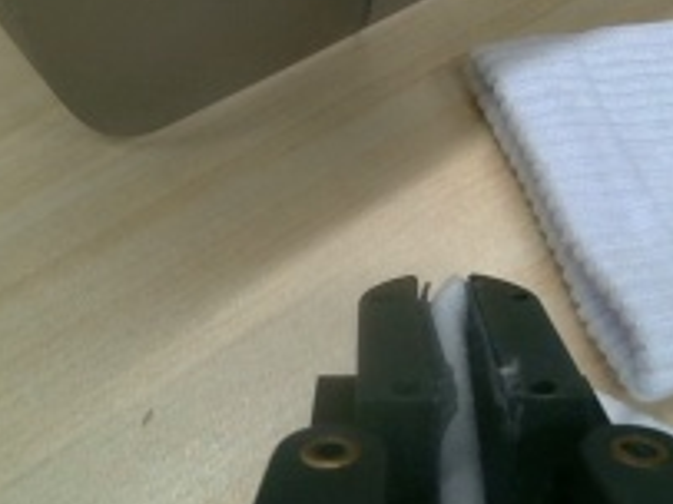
Prompt: Distance from camera to point (588, 77): does it exceed 10 cm? Answer in JSON.
Response: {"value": true}

Prompt: Which one is more distant from the lens: point (309, 469) or point (508, 74)? Answer in JSON.
Response: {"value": "point (508, 74)"}

Prompt: Taking 6 cm as the threshold, is point (551, 227) beyond it from the camera? Answer in JSON.
Response: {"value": true}

Prompt: Compared with point (631, 485), is point (183, 445) farther from the camera? Answer in JSON.
Response: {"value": true}

